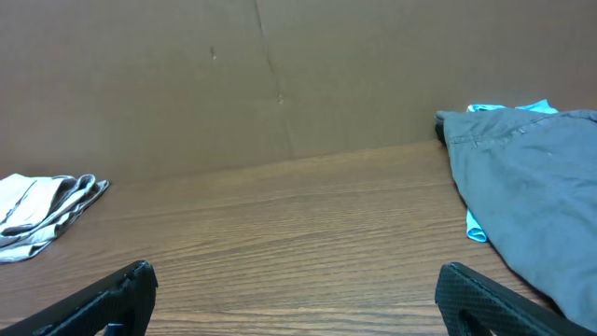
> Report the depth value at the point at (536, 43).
About 51.2 cm
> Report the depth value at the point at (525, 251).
About 28.9 cm
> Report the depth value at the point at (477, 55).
About 52.7 cm
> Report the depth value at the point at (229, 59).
About 55.9 cm
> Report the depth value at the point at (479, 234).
About 34.0 cm
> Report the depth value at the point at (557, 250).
About 27.3 cm
